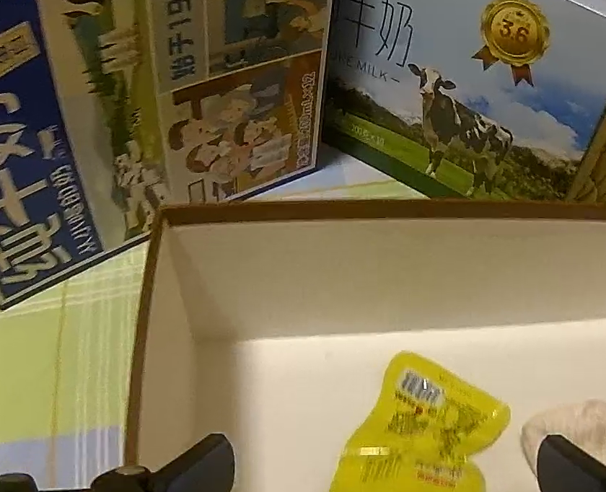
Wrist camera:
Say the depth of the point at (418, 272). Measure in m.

0.297

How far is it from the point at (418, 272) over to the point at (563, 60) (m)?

0.162

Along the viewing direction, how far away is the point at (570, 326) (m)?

0.347

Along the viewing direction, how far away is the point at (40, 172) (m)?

0.305

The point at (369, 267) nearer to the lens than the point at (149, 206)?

yes

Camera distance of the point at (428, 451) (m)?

0.266

